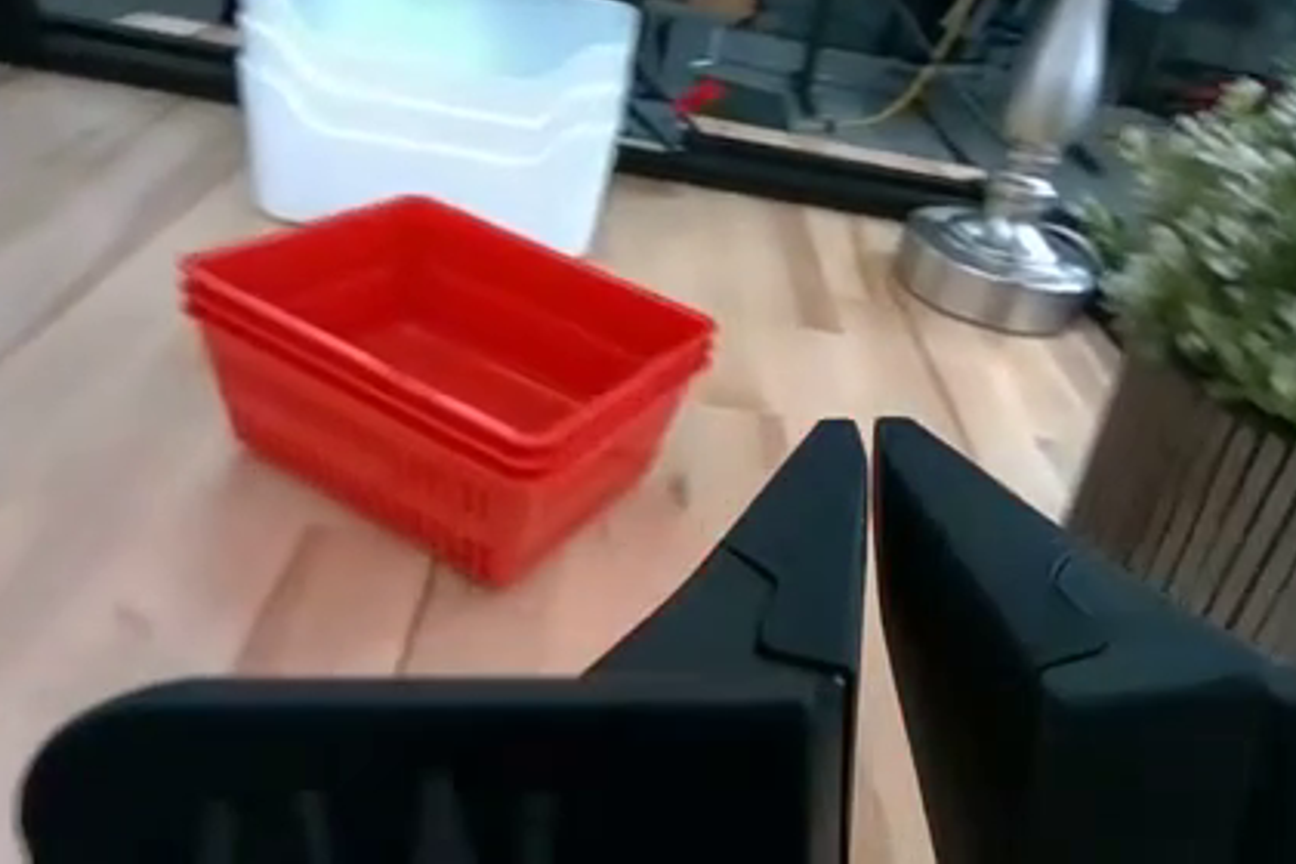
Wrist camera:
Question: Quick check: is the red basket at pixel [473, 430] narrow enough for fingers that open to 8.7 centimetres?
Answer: no

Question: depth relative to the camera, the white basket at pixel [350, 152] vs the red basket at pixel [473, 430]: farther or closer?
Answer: farther

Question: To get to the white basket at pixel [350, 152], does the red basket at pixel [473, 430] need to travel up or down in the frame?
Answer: up

